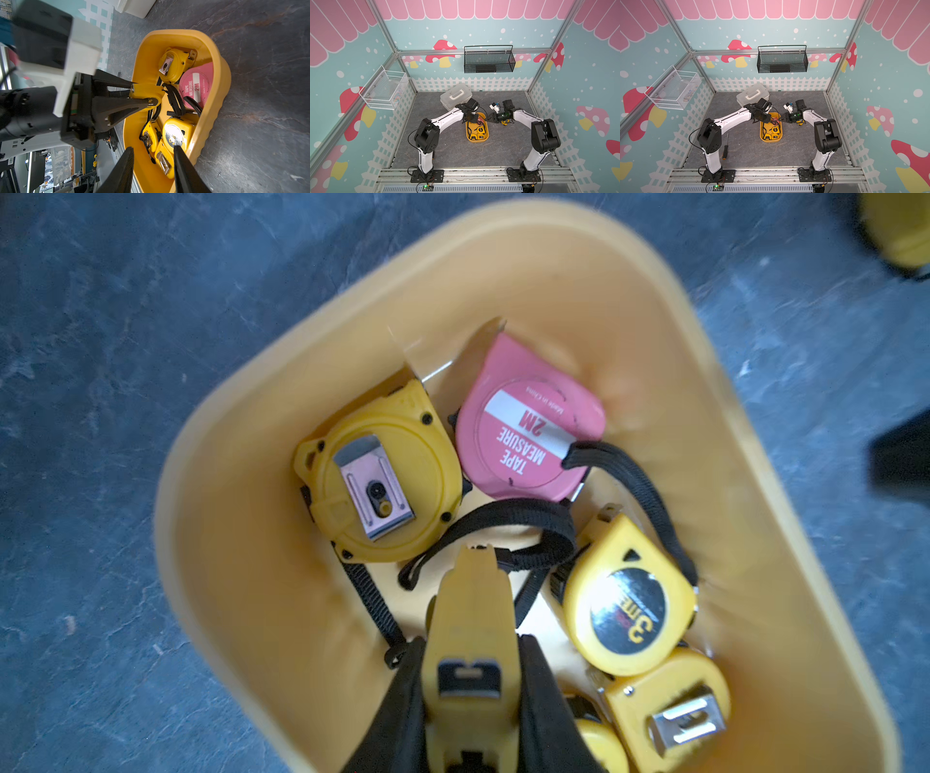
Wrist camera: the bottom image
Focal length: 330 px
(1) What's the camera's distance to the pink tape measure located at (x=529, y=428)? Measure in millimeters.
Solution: 131 mm
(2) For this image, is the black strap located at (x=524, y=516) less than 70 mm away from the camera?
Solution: no
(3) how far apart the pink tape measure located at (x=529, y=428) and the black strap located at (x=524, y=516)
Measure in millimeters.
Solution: 33 mm
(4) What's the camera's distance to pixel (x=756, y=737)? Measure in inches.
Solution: 5.7 in
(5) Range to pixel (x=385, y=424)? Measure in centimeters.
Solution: 12.2 cm
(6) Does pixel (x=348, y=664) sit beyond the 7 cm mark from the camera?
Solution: yes
